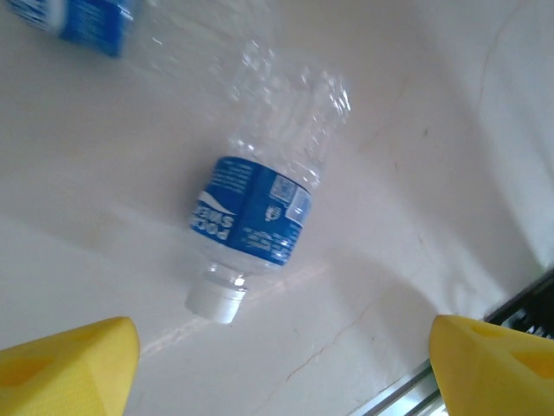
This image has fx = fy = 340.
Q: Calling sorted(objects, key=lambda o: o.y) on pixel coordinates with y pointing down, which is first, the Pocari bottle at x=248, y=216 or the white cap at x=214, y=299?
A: The Pocari bottle
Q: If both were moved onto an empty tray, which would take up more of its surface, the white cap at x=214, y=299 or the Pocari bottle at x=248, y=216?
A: The Pocari bottle
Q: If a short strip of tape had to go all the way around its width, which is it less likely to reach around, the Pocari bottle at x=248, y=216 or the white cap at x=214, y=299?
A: The Pocari bottle
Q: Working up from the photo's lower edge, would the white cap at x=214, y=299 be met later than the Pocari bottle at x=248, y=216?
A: No
